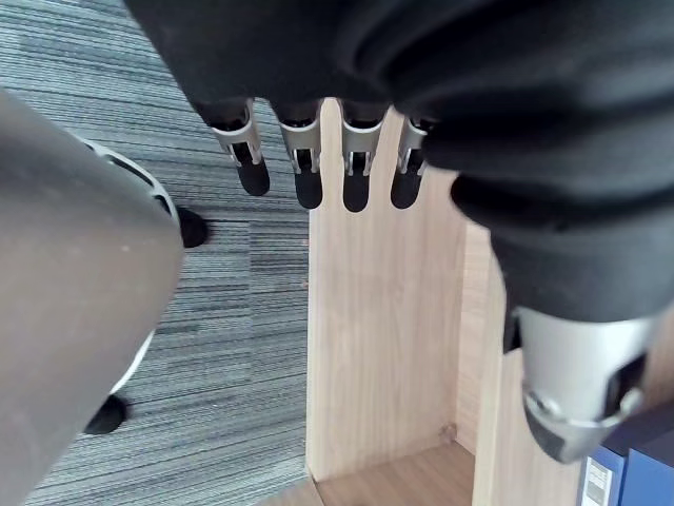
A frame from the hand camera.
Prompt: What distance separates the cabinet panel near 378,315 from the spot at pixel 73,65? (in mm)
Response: About 647 mm apart.

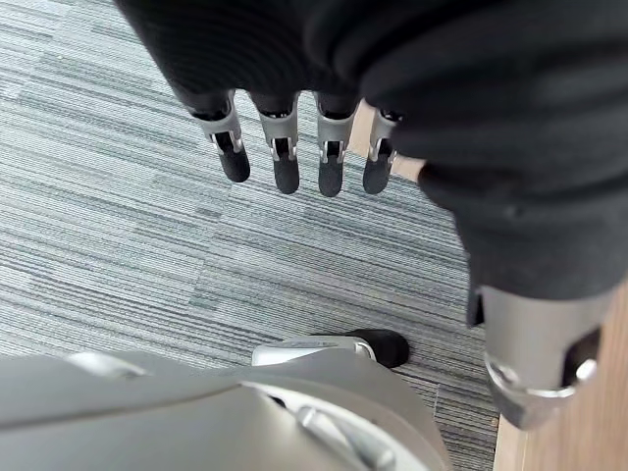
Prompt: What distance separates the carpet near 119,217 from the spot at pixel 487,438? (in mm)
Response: About 778 mm apart.

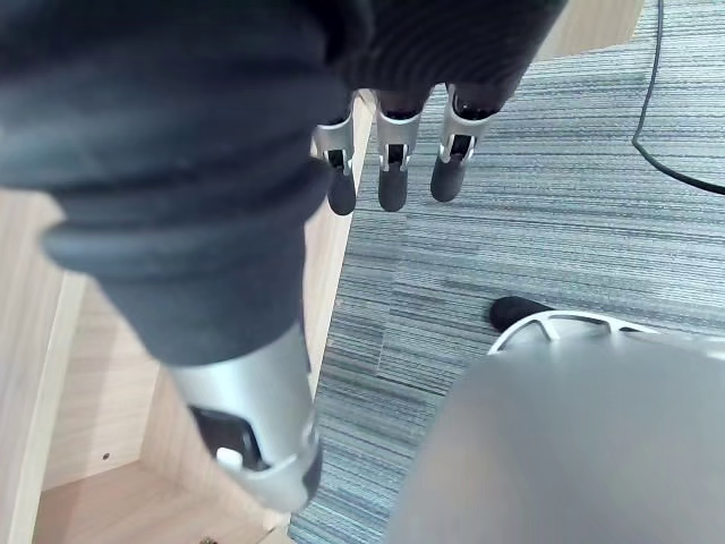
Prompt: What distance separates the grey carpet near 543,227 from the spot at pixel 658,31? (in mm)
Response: About 357 mm apart.

